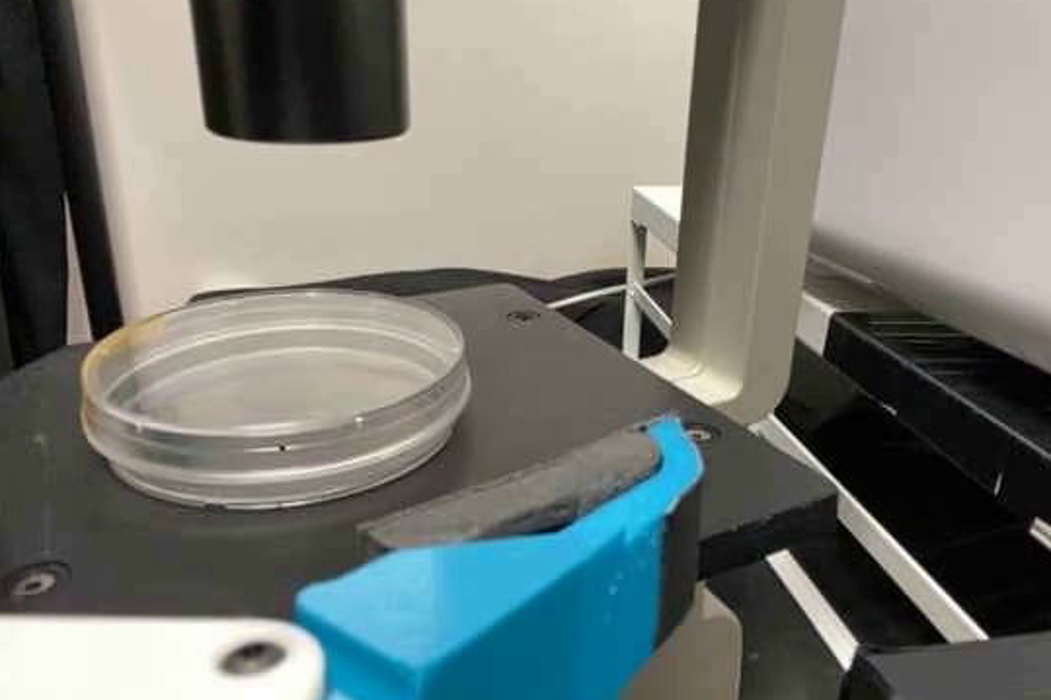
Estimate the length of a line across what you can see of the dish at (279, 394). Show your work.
True size ≈ 9.8 cm
Edge pixels: (81, 417), (470, 384)
Apparent size = √((470 − 81)² + (417 − 384)²) = 390 px
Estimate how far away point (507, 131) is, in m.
1.04
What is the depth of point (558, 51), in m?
1.02
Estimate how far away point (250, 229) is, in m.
1.02
